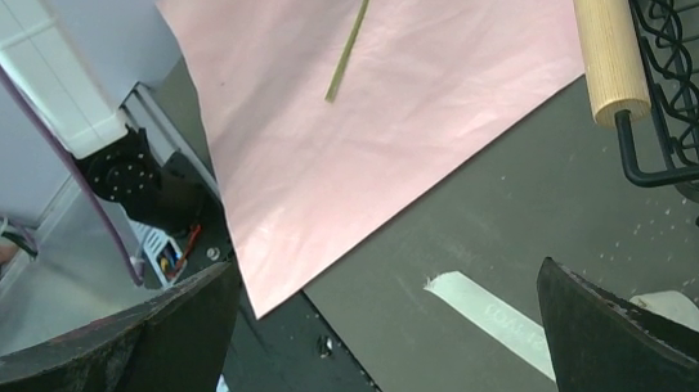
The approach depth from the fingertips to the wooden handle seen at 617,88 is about 5.3 cm.
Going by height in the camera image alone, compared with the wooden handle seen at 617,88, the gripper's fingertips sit lower.
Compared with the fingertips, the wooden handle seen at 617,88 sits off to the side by 7.4 cm right.
